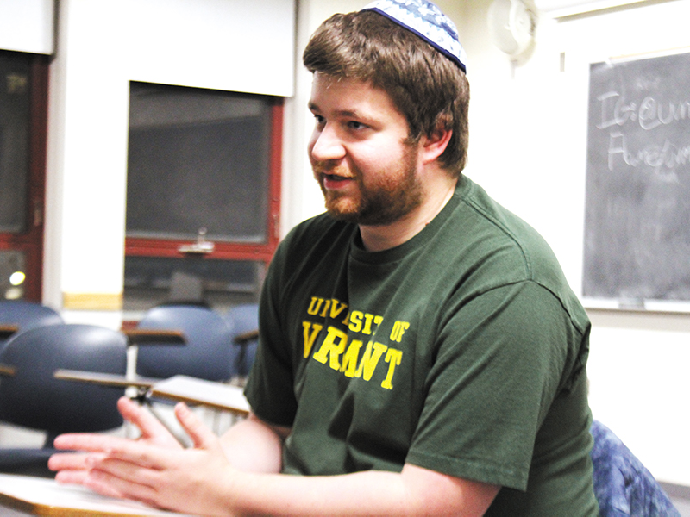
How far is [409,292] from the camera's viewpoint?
3.52ft

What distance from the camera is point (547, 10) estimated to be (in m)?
4.37

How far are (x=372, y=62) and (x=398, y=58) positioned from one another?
4cm

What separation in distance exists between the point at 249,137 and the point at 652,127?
245 cm

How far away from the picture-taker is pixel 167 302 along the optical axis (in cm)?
480

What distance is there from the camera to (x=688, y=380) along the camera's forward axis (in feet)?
12.4

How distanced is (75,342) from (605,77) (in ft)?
9.75

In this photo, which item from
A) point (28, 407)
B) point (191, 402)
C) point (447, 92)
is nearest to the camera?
point (447, 92)

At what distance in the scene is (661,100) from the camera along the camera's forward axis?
384 cm

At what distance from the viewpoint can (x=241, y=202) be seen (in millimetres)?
5035

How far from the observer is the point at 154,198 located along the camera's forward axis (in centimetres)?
477

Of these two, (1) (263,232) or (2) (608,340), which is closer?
(2) (608,340)

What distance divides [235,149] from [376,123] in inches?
159

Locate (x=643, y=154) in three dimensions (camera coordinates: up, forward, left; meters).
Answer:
(0.52, 3.92, -1.49)

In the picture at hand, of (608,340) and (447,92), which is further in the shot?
(608,340)

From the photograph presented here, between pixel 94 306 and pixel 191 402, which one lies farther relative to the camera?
pixel 94 306

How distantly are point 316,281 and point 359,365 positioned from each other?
221 millimetres

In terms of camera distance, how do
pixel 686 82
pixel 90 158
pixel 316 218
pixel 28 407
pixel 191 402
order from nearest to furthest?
pixel 316 218 < pixel 191 402 < pixel 28 407 < pixel 686 82 < pixel 90 158

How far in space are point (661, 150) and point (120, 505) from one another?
3.54 metres

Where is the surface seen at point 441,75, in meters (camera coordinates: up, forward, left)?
(0.26, 1.09, -0.13)

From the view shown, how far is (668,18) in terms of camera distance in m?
3.89

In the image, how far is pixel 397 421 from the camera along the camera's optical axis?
3.35 feet

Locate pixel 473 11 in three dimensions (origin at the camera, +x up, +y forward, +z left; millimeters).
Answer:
(1619, 5118, -844)
